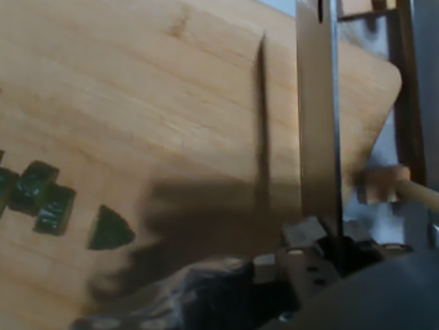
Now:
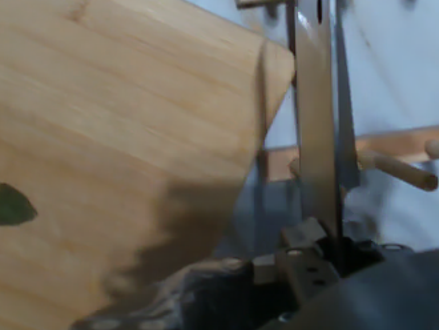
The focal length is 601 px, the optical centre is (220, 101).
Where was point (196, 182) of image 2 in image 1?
[297, 204]
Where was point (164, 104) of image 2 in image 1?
[265, 122]
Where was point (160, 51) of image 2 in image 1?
[261, 67]
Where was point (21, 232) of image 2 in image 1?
[120, 255]
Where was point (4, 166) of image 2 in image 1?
[102, 187]
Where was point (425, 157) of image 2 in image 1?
out of view
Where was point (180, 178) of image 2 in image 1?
[280, 199]
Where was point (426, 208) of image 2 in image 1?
out of view
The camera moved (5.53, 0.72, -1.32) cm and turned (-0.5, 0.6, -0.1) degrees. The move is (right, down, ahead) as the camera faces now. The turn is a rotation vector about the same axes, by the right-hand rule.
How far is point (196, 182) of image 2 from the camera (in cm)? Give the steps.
Same point in image 1: (297, 204)
Lens distortion: small
Without the rotation = (297, 204) rotated by (0.5, -0.6, 0.1) degrees = (290, 199)
Shift in x = 290 − 196 = 94 px
Pixels from centre = 290 − 220 = 70 px
Depth = (focal length × move right − pixels from centre × move ahead) ÷ shift = (601 × 5.53 − 70 × (-1.32)) ÷ 94 = (3323.53 − (-92.4)) ÷ 94 = 3415.93 ÷ 94 = 36.3 cm
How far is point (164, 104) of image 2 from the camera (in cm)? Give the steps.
Same point in image 1: (265, 122)
Lens distortion: small
Without the rotation = (265, 122) rotated by (0.5, -0.6, 0.1) degrees = (259, 117)
Shift in x = 259 − 164 = 95 px
Pixels from centre = 259 − 220 = 39 px
Depth = (focal length × move right − pixels from centre × move ahead) ÷ shift = (601 × 5.53 − 39 × (-1.32)) ÷ 95 = (3323.53 − (-51.48)) ÷ 95 = 3375.01 ÷ 95 = 35.5 cm
